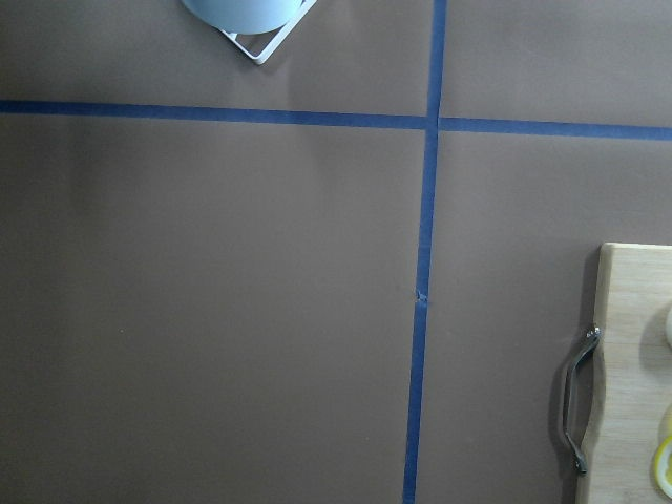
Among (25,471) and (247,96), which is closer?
(247,96)

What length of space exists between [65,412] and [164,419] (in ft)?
0.263

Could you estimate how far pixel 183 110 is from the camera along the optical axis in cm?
37.1

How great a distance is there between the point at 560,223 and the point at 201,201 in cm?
27.4

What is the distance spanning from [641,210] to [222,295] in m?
0.325

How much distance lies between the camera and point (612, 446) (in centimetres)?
36.3

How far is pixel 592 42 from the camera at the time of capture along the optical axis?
0.357m

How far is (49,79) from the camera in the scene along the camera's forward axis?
37.1cm

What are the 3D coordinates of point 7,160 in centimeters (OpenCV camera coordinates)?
(-25.4, -7.3, 37.6)

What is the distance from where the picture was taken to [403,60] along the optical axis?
363mm

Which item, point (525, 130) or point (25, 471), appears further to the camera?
point (25, 471)

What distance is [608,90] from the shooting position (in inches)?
14.15

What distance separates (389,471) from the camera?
0.387 meters

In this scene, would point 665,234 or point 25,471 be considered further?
point 25,471

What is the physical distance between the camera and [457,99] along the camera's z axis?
0.364 meters

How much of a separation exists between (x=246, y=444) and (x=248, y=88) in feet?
0.911

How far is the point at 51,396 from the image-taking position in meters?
0.389

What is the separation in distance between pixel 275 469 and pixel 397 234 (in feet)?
0.691

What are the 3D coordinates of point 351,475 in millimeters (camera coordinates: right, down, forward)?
(12, 176, 388)

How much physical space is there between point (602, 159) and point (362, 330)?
221 mm

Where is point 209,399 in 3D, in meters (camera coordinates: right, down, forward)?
(-0.100, 0.115, 0.386)
